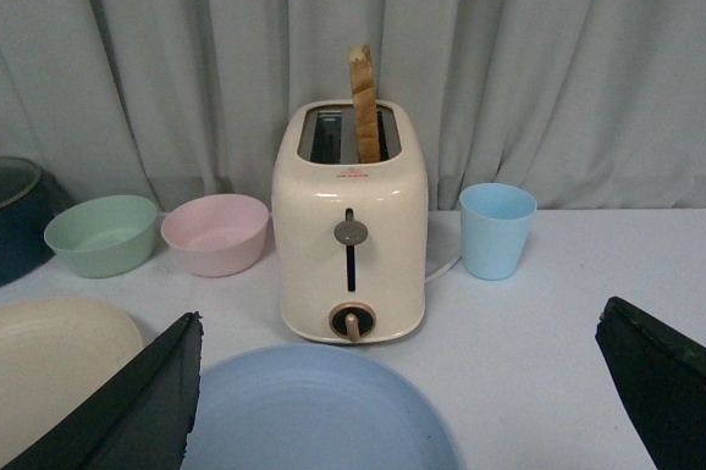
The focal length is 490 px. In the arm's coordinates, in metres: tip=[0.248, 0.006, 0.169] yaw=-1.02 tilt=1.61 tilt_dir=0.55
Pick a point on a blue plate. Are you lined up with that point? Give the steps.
Blue plate: pixel (312, 419)
Spot straight below the gripper: below the image
Gap right in the image ≈ -0.037 m
Gap up in the image ≈ 0.168 m
Image right, in the arm's axes = (cos(yaw), sin(yaw)) = (cos(-1.02), sin(-1.02)) = (0.523, -0.852)
Image up, in the arm's axes = (-sin(yaw), cos(yaw)) = (0.852, 0.523)
Move = gap right × image right + gap up × image up = -0.037 × (0.523, -0.852) + 0.168 × (0.852, 0.523) = (0.124, 0.119) m
New position = tip + move = (0.248, 0.006) + (0.124, 0.119) = (0.372, 0.125) m
Distance to move = √(0.124² + 0.119²) = 0.172 m
Lined up (within 0.02 m)? 0.172 ≥ 0.02, so no
